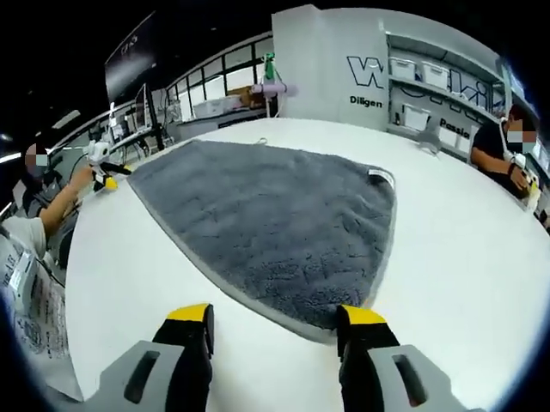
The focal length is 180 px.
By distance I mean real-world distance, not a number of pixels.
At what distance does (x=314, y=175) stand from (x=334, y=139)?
342mm

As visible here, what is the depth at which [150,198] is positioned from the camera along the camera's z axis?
0.911 ft

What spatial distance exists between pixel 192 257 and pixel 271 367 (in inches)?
4.97

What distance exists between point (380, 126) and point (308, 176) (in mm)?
2431

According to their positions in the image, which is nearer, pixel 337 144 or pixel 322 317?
pixel 322 317

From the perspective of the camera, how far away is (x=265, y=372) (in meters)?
0.088

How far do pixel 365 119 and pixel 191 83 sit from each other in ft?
17.561

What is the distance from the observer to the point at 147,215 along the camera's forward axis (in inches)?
9.75

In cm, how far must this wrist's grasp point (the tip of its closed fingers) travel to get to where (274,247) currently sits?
5.0

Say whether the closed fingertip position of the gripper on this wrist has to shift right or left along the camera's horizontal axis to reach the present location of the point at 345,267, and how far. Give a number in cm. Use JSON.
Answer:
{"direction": "right", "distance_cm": 4.7}

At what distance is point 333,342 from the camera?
10.0 centimetres

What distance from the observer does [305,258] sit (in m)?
0.151

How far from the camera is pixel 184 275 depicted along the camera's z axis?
0.510ft

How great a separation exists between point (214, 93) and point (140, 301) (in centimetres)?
537.3

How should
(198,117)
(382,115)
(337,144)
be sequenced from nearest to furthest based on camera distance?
(337,144) < (382,115) < (198,117)

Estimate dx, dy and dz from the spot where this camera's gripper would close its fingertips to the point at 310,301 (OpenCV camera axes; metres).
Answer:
(0.014, 0.003, -0.007)

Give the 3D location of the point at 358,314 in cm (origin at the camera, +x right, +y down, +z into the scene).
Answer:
(4.7, 5.4, 8.6)

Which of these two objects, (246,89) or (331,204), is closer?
(331,204)

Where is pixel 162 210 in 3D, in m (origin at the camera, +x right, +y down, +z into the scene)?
(-0.174, -0.016, 0.239)

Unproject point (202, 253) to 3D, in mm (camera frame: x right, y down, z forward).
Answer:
(-73, 32, 169)

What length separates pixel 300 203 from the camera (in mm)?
217

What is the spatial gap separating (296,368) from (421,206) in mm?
273

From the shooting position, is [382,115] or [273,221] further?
[382,115]

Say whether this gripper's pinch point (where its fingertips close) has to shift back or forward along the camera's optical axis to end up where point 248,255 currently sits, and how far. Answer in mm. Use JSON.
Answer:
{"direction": "forward", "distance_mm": 33}

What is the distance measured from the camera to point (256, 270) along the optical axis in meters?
0.147

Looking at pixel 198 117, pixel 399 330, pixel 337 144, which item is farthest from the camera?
pixel 198 117

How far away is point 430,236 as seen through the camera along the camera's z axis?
164mm
